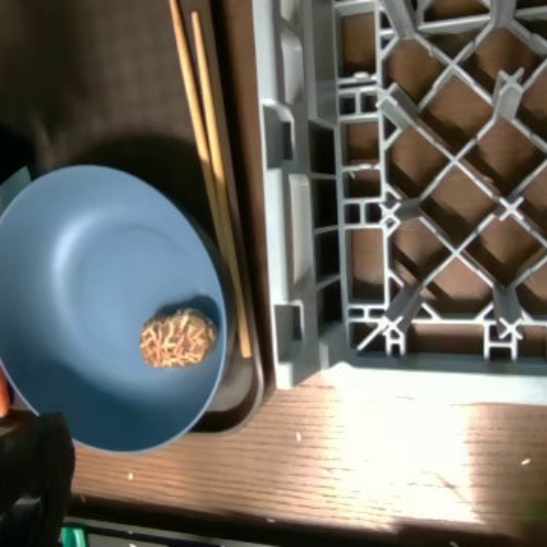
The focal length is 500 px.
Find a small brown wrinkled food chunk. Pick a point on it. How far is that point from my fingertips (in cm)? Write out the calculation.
Where the fingertips would meet: at (328, 452), depth ≈ 9.5 cm
Small brown wrinkled food chunk: at (177, 342), depth ≈ 35.0 cm
Forward = object depth − fingertip depth = 35.0 − 9.5 = 25.5 cm
Right of the fingertips ≈ -10.8 cm
Down from the fingertips ≈ 1.6 cm
Distance = √(forward² + right² + down²) = √(25.5² + (-10.8)² + 1.6²) = 27.7 cm
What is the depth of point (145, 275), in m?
0.373
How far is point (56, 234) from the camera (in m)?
0.370
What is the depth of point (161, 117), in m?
0.352
